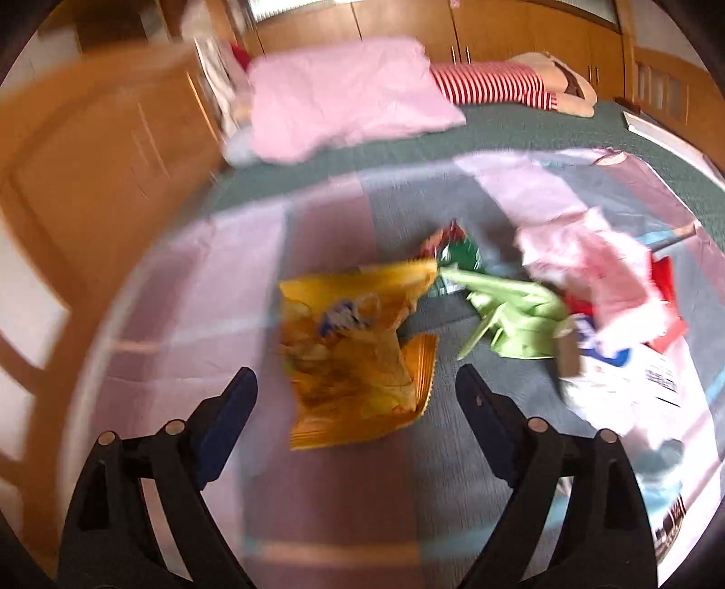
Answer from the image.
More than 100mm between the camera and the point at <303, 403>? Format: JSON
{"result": true}
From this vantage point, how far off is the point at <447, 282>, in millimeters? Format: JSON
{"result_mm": 199}
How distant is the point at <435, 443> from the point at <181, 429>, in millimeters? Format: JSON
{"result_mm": 144}
